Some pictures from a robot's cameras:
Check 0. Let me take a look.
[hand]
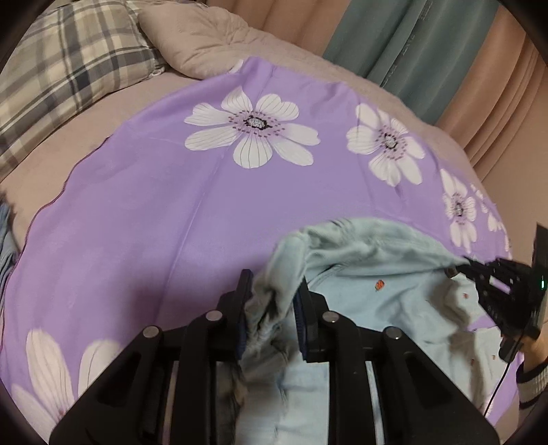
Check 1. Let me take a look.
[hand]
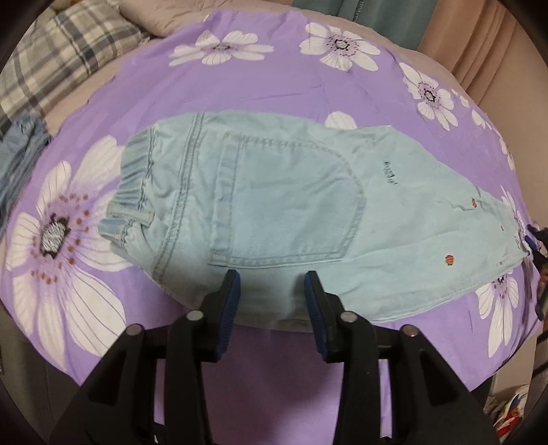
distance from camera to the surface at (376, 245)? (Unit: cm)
~15.8 centimetres
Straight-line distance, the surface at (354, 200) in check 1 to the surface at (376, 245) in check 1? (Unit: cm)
~4.1 centimetres
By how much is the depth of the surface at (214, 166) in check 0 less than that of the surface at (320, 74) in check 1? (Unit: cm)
8.7 centimetres
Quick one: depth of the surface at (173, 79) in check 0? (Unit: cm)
~38.7 centimetres
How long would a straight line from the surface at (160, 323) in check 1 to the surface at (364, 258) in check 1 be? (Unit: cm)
~15.5 centimetres
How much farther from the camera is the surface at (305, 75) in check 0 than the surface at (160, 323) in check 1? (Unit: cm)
30.5 centimetres
